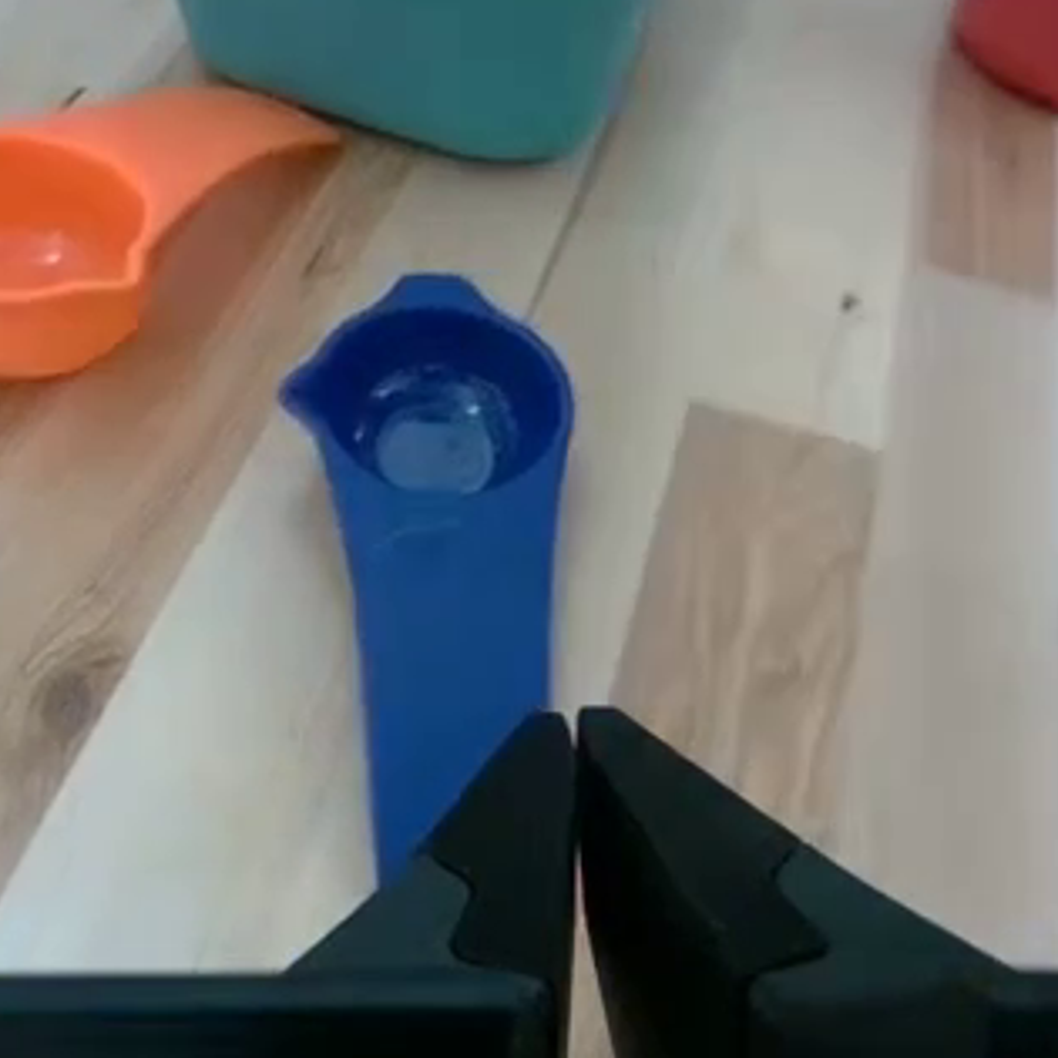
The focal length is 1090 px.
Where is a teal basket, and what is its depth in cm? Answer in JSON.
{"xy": [455, 48], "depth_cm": 26.1}
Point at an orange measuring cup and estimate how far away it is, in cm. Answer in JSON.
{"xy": [8, 219], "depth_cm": 24.2}
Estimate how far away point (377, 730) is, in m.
0.185
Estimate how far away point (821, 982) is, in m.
0.056
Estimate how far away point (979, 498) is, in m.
0.249
